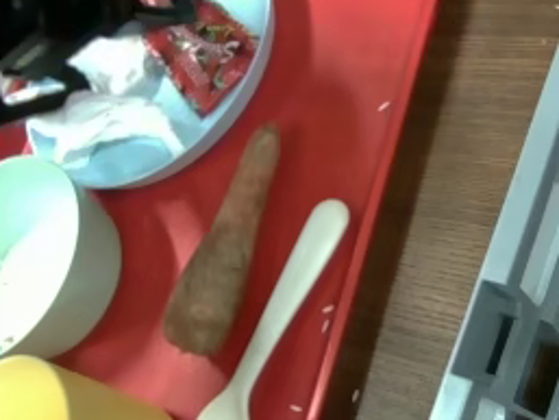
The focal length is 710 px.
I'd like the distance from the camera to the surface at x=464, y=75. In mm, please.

Close to 354 millimeters.

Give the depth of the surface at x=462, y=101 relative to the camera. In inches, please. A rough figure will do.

It's roughly 14 inches from the lens.

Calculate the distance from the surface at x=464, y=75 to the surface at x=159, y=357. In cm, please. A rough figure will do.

22 centimeters

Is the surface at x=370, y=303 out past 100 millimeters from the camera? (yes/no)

yes

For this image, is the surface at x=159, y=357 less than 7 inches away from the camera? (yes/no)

no

